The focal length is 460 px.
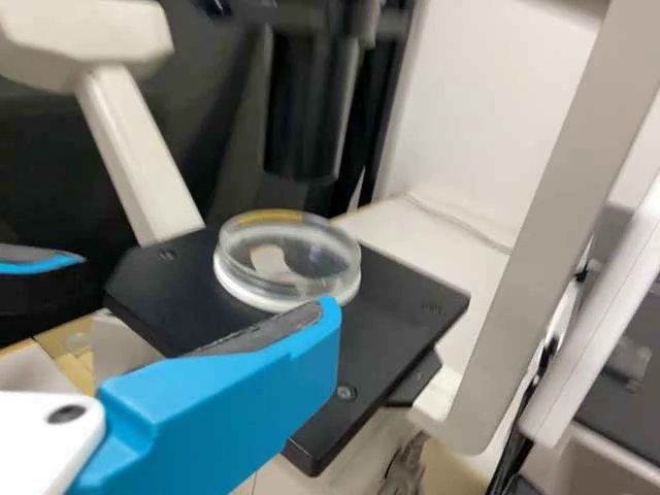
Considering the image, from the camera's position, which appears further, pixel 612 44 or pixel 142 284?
pixel 142 284

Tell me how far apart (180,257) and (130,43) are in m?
0.185

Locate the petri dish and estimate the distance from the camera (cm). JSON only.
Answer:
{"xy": [289, 258], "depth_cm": 32.0}

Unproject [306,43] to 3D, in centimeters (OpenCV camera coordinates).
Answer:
(-1.0, -9.1, 21.0)

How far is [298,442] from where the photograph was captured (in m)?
0.202

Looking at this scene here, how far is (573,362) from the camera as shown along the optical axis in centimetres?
23.4

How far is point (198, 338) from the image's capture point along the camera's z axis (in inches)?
9.41

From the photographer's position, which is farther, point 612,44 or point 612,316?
point 612,316

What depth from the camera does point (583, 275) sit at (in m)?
0.466

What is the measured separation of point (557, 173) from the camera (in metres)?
0.165

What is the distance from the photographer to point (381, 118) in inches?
36.27

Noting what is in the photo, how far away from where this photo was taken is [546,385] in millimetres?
242

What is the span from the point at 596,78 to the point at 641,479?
22.3 centimetres

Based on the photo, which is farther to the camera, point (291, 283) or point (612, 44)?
point (291, 283)

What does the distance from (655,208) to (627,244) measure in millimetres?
20

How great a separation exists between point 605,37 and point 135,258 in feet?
0.868

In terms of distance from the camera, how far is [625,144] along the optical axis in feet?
0.489

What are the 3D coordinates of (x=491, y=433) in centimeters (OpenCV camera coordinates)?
(7.6, 8.8, 22.1)
